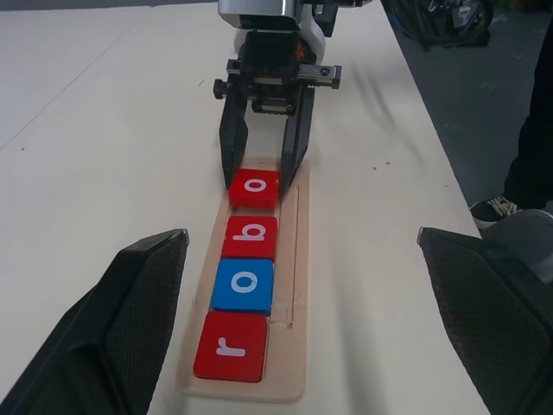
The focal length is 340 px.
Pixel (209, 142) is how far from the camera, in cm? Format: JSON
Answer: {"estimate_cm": 29.2}
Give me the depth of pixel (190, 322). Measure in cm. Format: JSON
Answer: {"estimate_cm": 17.5}
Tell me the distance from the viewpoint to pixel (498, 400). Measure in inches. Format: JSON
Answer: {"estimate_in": 2.7}
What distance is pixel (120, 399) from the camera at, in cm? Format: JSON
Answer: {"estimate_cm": 6.4}
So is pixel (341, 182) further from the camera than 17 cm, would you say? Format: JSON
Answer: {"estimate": true}
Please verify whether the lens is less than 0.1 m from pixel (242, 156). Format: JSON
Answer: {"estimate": false}
